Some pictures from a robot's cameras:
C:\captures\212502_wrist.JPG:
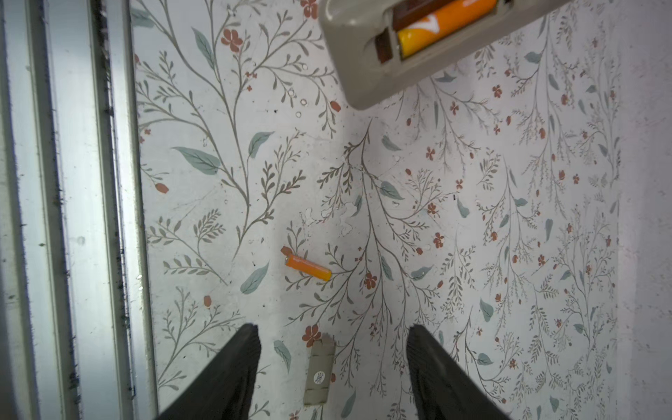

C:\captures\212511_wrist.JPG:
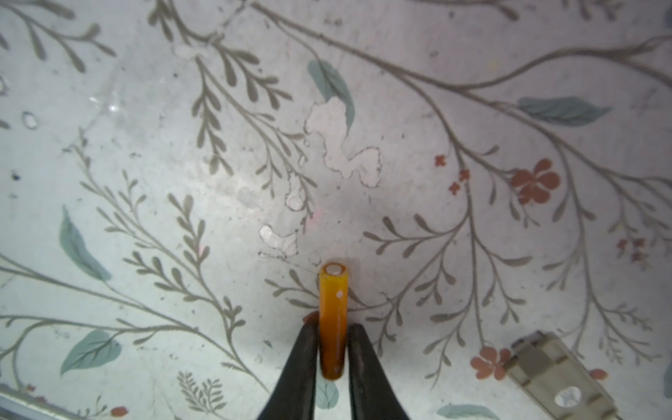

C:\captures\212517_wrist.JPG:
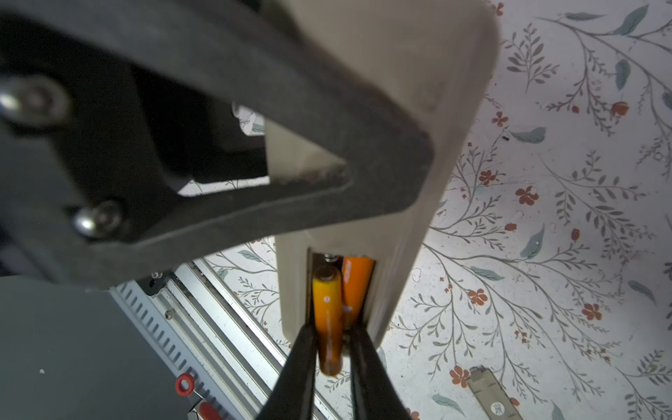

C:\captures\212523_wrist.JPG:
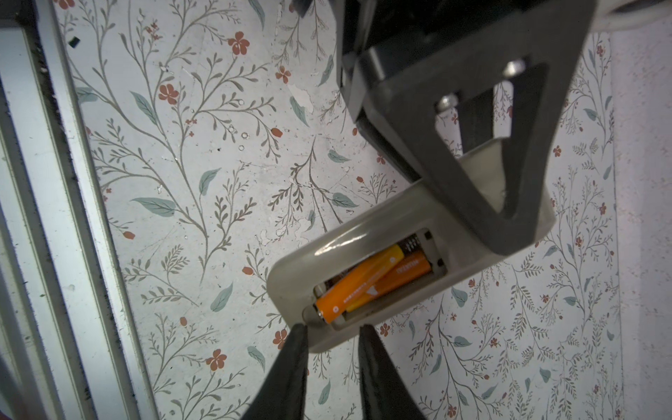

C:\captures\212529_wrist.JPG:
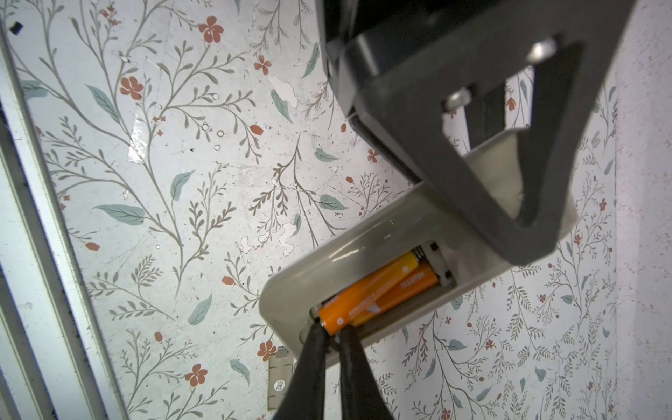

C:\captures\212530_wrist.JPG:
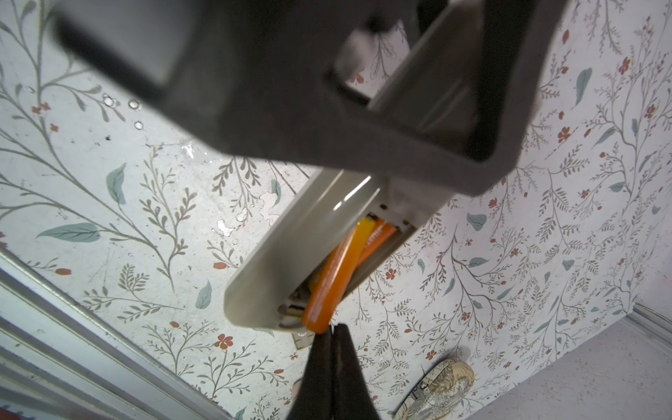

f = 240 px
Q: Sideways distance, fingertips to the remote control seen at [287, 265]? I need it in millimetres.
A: left 14
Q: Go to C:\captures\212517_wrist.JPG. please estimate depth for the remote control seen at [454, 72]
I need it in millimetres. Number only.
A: 43
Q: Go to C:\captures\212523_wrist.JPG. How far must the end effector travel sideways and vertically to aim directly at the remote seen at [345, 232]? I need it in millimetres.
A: right 6, then up 35
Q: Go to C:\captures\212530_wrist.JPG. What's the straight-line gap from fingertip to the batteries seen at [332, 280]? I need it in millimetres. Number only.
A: 28
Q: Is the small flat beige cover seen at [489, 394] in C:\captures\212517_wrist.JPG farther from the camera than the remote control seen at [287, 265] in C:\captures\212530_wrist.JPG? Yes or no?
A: Yes
